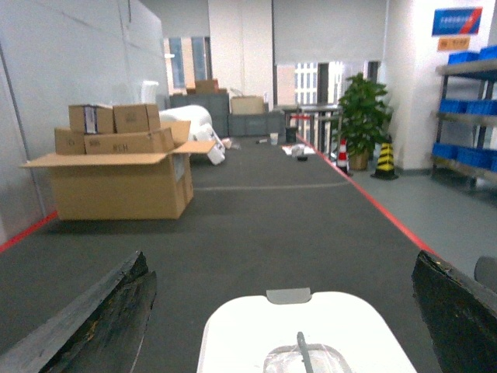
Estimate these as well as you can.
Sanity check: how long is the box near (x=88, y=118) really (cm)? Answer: 14.8
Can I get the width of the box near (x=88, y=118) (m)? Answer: 0.100
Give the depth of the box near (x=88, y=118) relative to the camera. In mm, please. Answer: 1105
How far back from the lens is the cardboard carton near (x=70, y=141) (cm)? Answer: 112.1
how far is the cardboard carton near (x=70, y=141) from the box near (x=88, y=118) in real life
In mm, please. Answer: 111
